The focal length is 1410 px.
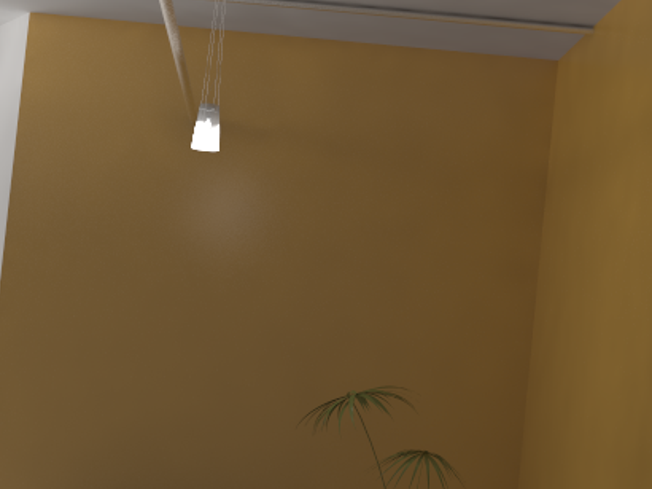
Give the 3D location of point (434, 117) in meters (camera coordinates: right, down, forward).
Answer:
(0.81, -0.96, 10.86)

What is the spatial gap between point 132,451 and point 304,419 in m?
1.32

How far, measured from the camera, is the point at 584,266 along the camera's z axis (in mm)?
9331

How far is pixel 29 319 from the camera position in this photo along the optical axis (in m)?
10.6

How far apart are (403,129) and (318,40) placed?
0.93 m

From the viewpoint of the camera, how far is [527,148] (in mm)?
10874

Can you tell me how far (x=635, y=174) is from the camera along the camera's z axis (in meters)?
8.33

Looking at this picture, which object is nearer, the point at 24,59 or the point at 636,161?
the point at 636,161

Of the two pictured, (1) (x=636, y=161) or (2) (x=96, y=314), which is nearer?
(1) (x=636, y=161)

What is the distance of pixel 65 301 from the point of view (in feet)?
34.7

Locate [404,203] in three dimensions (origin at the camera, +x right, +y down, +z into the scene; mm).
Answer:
(584, -309, 10792)

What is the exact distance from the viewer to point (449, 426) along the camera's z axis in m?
10.7

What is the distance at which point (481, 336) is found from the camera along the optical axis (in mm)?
10736

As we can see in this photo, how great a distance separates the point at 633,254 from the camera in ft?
26.8

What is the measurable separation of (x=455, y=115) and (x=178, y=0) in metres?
2.30

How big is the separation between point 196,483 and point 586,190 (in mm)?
3566

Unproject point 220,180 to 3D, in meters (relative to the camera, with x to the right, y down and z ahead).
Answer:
(-0.81, -0.48, 10.72)

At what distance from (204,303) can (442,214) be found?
1.92 meters

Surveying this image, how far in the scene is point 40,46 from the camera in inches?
423

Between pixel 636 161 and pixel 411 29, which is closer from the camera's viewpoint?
pixel 636 161

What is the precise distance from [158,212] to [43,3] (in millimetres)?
1780
